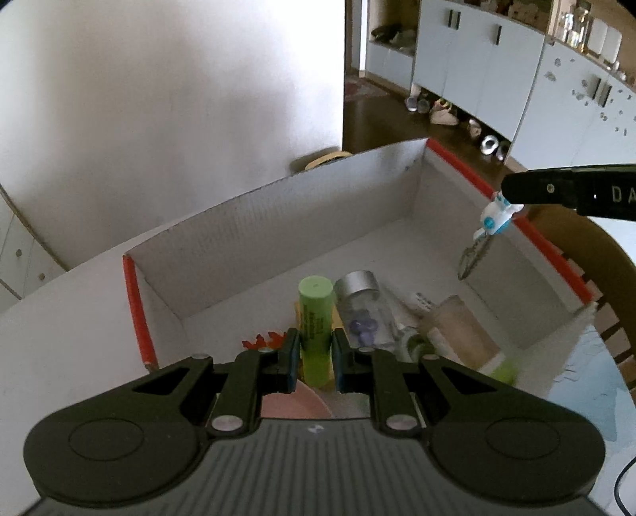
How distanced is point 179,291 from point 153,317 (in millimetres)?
59

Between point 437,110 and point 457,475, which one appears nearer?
point 457,475

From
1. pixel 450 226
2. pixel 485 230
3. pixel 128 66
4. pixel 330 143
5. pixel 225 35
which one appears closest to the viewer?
pixel 485 230

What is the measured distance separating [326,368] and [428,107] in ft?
8.04

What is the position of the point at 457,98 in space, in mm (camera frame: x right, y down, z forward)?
(1050, -1213, 1752)

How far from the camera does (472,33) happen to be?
1293mm

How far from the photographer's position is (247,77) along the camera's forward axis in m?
0.82

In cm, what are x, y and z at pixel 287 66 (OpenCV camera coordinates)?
(-9.3, -67.4, 85.4)

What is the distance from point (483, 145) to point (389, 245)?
1.93 meters

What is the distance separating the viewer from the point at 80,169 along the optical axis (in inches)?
28.21

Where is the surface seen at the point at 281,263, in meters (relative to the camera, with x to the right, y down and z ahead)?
(-0.031, -0.001, 0.280)

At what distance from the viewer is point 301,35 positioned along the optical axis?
0.78 meters

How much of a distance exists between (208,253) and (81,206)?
37.87 inches

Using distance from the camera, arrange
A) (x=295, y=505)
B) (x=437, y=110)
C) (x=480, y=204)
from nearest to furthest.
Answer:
(x=295, y=505)
(x=480, y=204)
(x=437, y=110)

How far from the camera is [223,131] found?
931 millimetres

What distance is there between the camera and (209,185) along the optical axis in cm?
106.7

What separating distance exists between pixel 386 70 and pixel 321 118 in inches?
68.59

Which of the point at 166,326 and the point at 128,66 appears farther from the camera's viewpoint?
the point at 128,66

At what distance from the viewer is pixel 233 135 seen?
96.6 centimetres

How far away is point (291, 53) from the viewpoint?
818mm

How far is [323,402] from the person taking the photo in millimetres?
204

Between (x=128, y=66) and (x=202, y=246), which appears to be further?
(x=128, y=66)

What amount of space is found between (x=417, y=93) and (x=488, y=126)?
0.73 m
